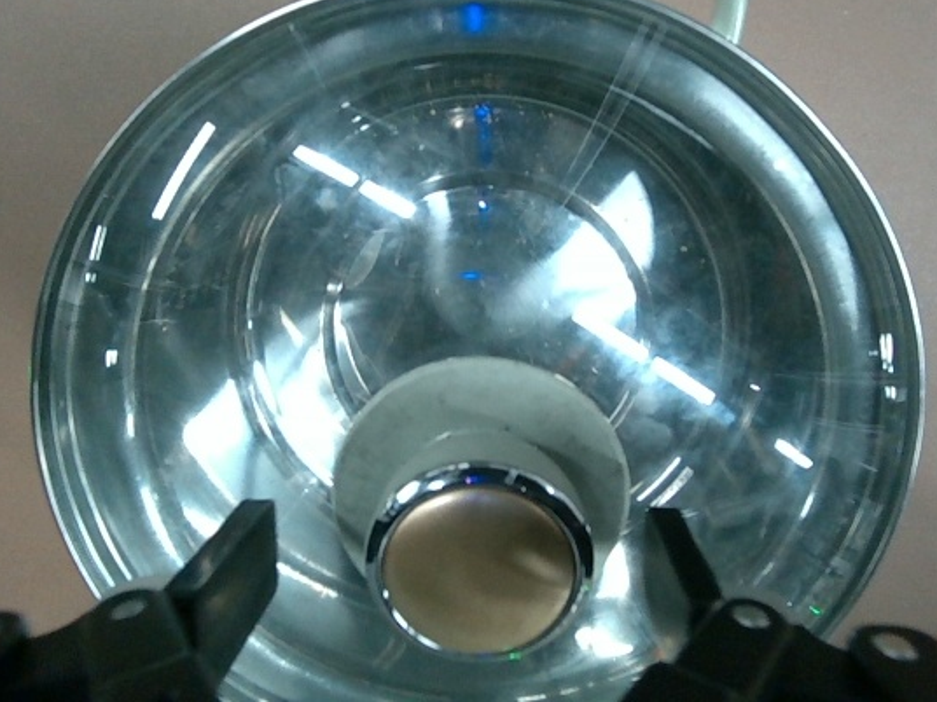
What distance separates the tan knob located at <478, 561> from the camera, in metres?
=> 0.127 metres
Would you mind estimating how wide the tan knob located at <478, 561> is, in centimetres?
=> 3.7 centimetres
